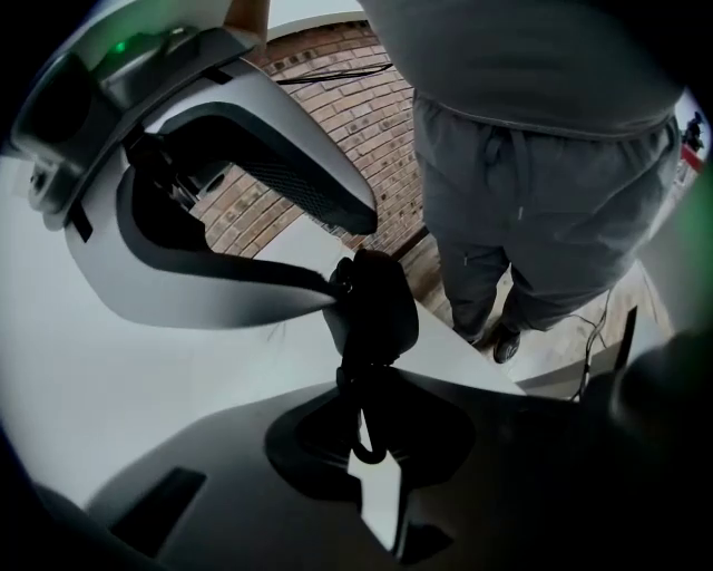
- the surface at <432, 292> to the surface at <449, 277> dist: 22 inches
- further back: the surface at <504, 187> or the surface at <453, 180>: the surface at <453, 180>
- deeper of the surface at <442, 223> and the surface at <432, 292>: the surface at <432, 292>
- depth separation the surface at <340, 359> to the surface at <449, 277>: 9 inches
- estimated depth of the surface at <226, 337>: 14 inches
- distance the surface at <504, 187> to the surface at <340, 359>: 12 inches
